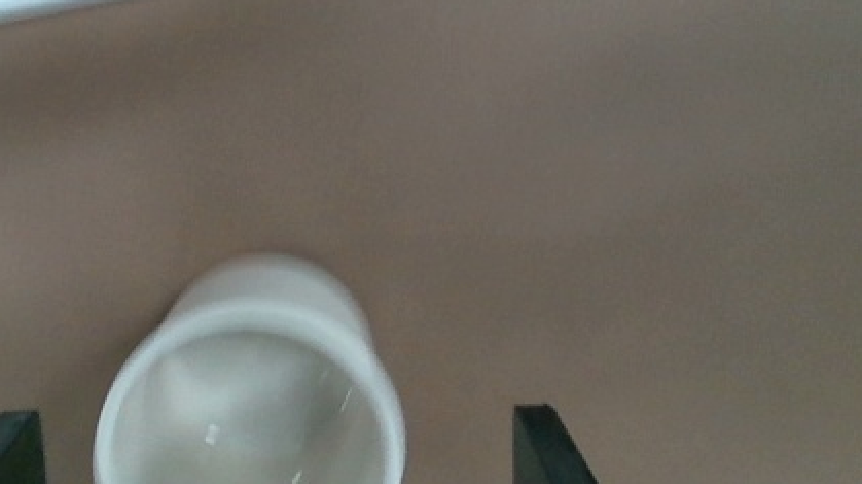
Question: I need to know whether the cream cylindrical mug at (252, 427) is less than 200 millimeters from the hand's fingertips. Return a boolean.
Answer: true

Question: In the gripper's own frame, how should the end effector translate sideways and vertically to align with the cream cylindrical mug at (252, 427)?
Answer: 19 millimeters to the left, then 76 millimeters down

